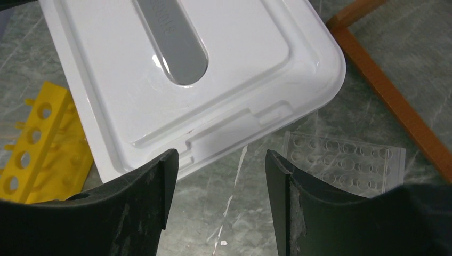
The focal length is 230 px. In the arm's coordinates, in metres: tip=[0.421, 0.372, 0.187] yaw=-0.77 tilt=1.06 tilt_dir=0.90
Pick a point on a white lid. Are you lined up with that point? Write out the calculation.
White lid: at (270, 53)
Spot straight below the gripper: (229, 158)
Gap right in the image ~ 0.034 m
Gap up in the image ~ 0.077 m
Image right, in the arm's axes = (cos(yaw), sin(yaw)) = (cos(-0.77), sin(-0.77)) = (0.718, -0.696)
Image up, in the arm's axes = (-sin(yaw), cos(yaw)) = (0.696, 0.718)
Move = gap right * image right + gap up * image up = 0.034 * (0.718, -0.696) + 0.077 * (0.696, 0.718) = (0.078, 0.032) m
New position = tip + move = (0.421, 0.372) + (0.078, 0.032) = (0.499, 0.404) m
Distance to move = sqrt(0.078**2 + 0.032**2) = 0.084 m
Lined up (within 0.02 m)? 0.084 >= 0.02, so no
